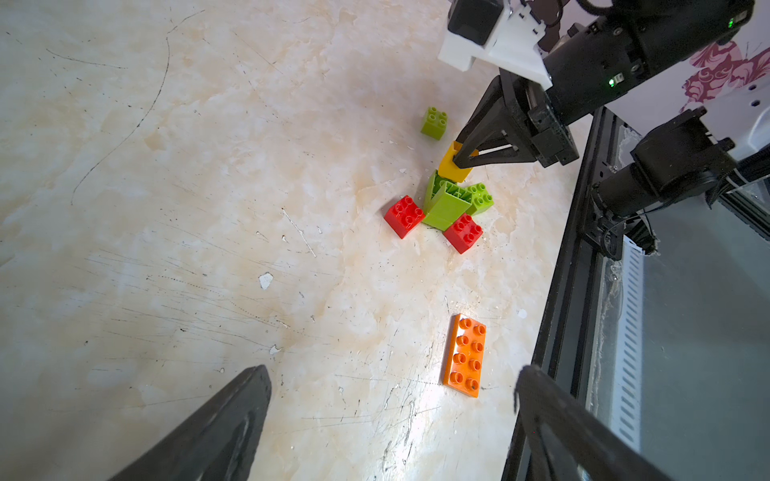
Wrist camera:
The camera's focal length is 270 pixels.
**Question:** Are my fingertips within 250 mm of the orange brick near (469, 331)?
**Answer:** Yes

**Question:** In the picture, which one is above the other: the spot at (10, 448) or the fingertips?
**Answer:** The fingertips

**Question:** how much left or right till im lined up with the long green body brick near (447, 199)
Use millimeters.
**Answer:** right by 62

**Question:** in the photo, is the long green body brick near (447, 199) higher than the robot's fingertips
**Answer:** Yes

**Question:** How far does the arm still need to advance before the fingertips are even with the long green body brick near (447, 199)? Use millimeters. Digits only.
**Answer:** 200

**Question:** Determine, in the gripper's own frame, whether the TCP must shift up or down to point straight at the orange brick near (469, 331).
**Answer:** down

